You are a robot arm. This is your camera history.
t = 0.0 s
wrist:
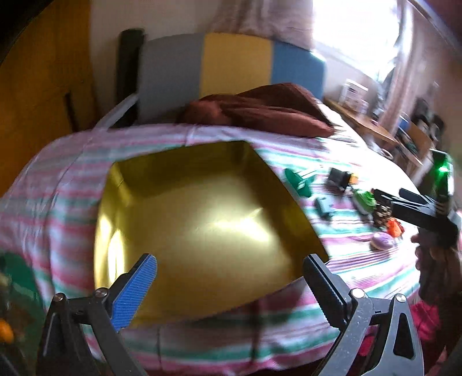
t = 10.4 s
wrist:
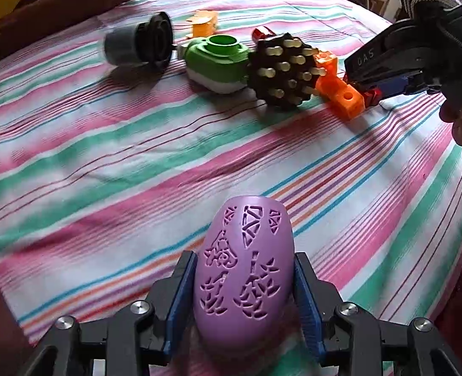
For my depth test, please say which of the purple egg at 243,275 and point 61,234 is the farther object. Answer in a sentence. Point 61,234 is farther.
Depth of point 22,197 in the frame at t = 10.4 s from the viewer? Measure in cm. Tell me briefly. About 13.2 centimetres.
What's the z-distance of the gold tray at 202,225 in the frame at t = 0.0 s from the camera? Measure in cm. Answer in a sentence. The depth is 26.7 centimetres.
